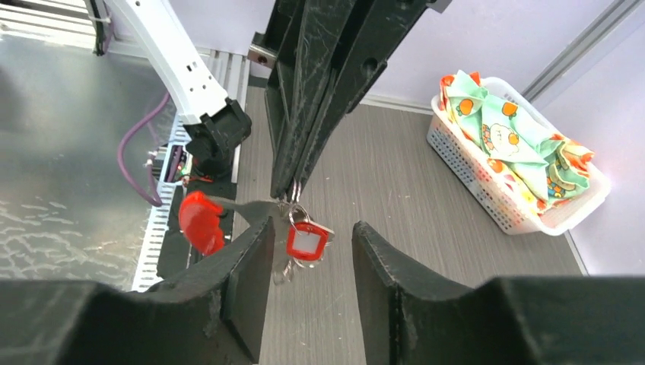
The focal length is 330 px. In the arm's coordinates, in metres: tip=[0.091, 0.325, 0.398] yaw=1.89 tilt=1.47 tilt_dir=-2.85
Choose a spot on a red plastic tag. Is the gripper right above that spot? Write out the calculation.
Red plastic tag: at (307, 237)
Spot straight below the gripper: (245, 348)
Error right in the picture ≈ 0.007 m
Error up in the picture ≈ 0.010 m
Picture right, in the arm's axes = (cos(yaw), sin(yaw)) = (cos(1.89), sin(1.89)) = (-0.314, 0.949)
Picture up, in the arm's axes = (-sin(yaw), cos(yaw)) = (-0.949, -0.314)
Move = error right × picture right + error up × picture up = 0.007 × (-0.314, 0.949) + 0.010 × (-0.949, -0.314) = (-0.012, 0.004) m
Goal = tip + move = (0.091, 0.325) + (-0.012, 0.004) = (0.079, 0.329) m
Distance to move = √((-0.012)² + 0.004²) = 0.013 m
Lined up (within 0.02 m)? 0.013 < 0.02, so yes
